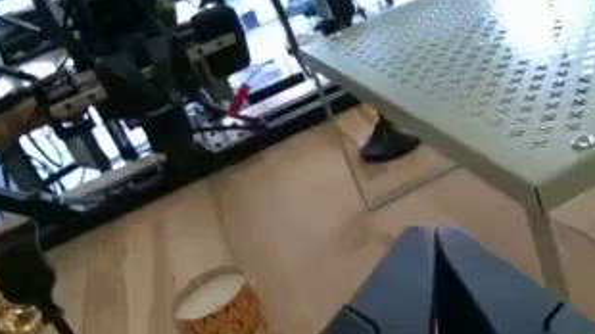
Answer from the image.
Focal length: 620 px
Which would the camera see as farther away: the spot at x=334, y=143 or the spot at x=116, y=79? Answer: The spot at x=334, y=143
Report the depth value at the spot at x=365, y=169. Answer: 61.7 centimeters
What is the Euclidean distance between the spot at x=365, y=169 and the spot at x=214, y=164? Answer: 22.5 centimeters
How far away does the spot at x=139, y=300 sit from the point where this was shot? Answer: 56.7 centimeters
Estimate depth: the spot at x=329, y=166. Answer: 65.9 centimeters
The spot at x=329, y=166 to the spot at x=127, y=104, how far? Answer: 21.0 centimeters
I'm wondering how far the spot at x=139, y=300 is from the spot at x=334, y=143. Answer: 27.0 centimeters
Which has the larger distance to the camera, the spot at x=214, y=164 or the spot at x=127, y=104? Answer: The spot at x=214, y=164
